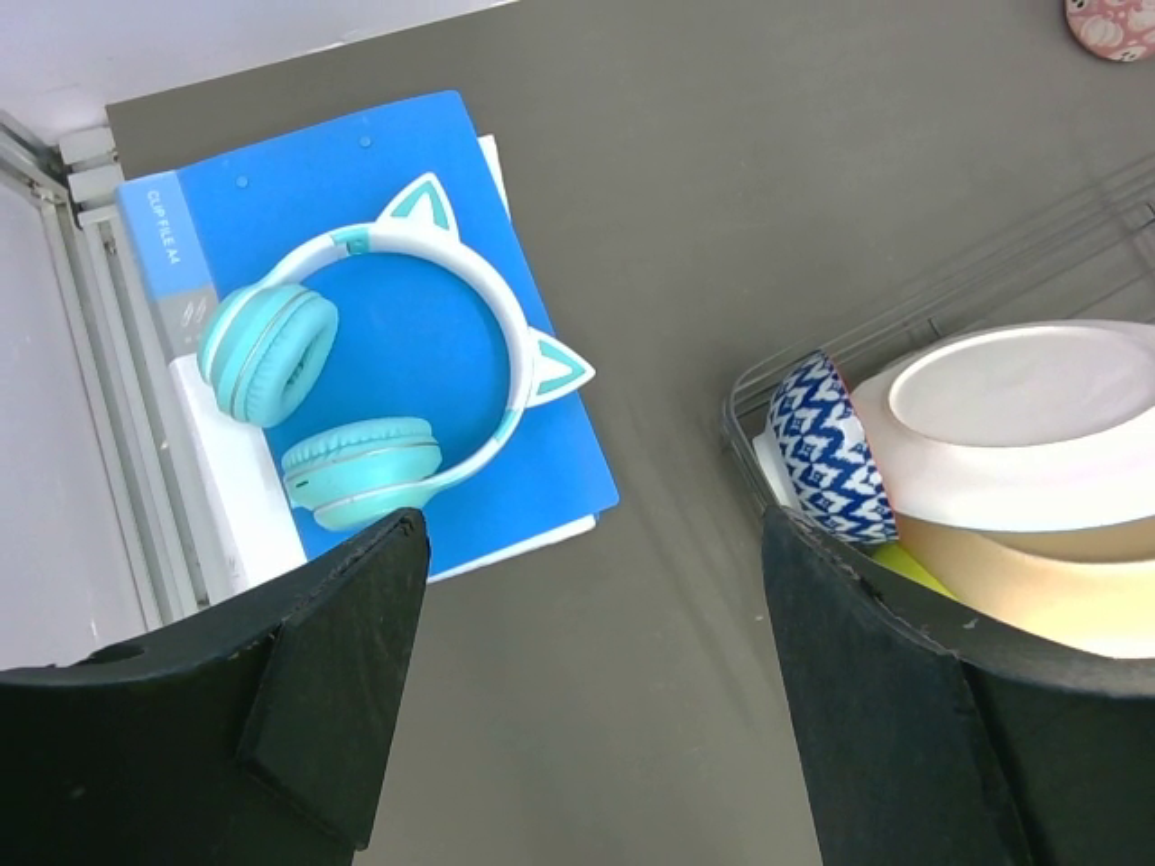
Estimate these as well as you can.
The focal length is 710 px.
Query: Looking at the picture, would you say the blue-and-white patterned bowl near (816, 424) is left or right of the teal headphones near (266, 341)?
Result: Right.
Query: Estimate the width of the blue-and-white patterned bowl near (816, 424): is it above 1.9 centimeters? Answer yes or no.
Result: Yes.
